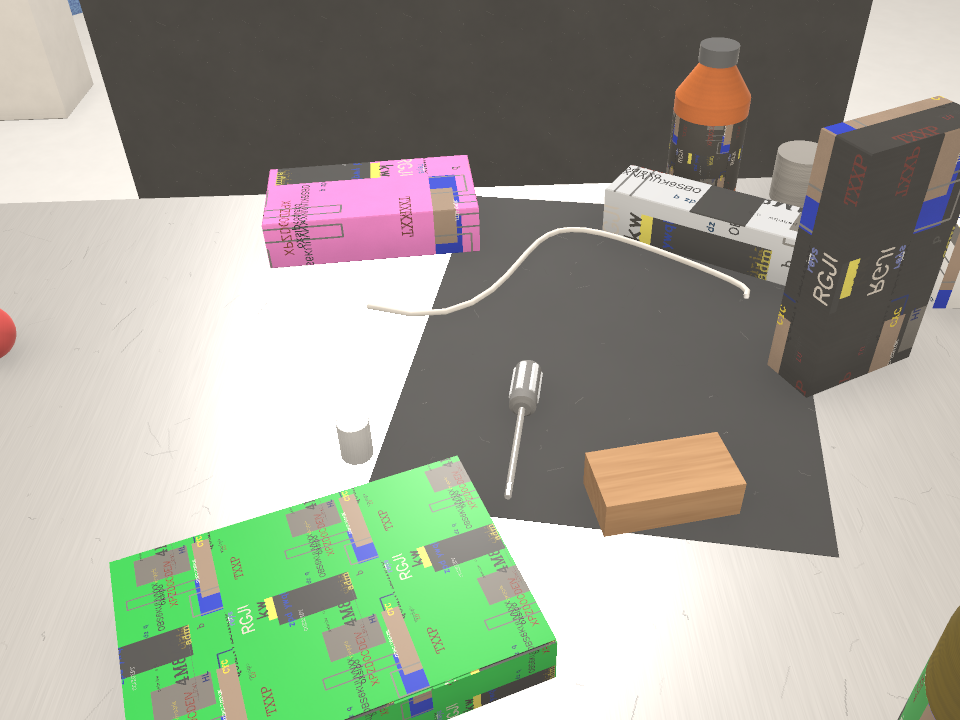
**Question:** Can you tell me whether point (273, 609) or the screwdriver at (522, 407) is closer to the camera? Use a full sentence.
**Answer:** Comparing point (273, 609) and the screwdriver at (522, 407), the smaller distance from the camera belongs to point (273, 609).

**Question:** Can you tell me whether the cap at (354, 437) or point (310, 250) is closer to the camera? Use a full sentence.
**Answer:** Comparing the cap at (354, 437) and point (310, 250), the smaller distance from the camera belongs to the cap at (354, 437).

**Question:** Can you tell me whether point (871, 223) or the bottle at (710, 117) is closer to the camera? Use a full sentence.
**Answer:** Comparing point (871, 223) and the bottle at (710, 117), the smaller distance from the camera belongs to point (871, 223).

**Question:** Can you tell me whether point (339, 150) or point (229, 662) is closer to the camera? Use a full sentence.
**Answer:** Comparing point (339, 150) and point (229, 662), the smaller distance from the camera belongs to point (229, 662).

**Question:** need distance the screwdriver at (522, 407) to the bottle at (710, 117)
Use a full sentence.
**Answer:** The distance from the screwdriver at (522, 407) to the bottle at (710, 117) is 30.1 cm.

**Question:** Work out how far point (310, 250) is from the cap at (354, 437). Tell me briefly.
**Answer:** Straight-line distance, point (310, 250) to the cap at (354, 437): 22.5 cm.

**Question:** Give me the direct distance from point (273, 609) to point (135, 659). Use a full sentence.
**Answer:** From point (273, 609) to point (135, 659) it is 6.4 cm.

**Question:** How far away from the viewer does point (135, 659) sit? Use a full sentence.
**Answer:** The estimated depth of point (135, 659) from the camera is 41.0 cm.

